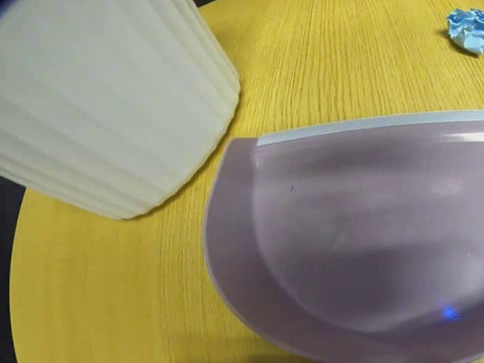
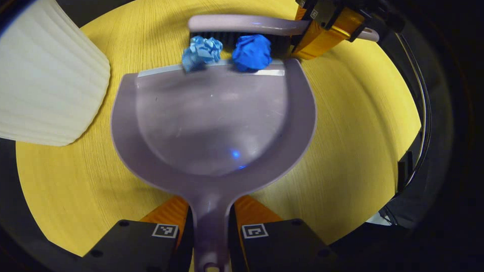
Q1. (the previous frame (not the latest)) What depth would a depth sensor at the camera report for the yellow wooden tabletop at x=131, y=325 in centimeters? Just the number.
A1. 20.8

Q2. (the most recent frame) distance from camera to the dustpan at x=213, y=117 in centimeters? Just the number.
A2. 15.1

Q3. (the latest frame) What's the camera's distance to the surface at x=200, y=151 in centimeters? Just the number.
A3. 14.4

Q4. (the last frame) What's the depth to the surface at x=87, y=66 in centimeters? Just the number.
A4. 8.9

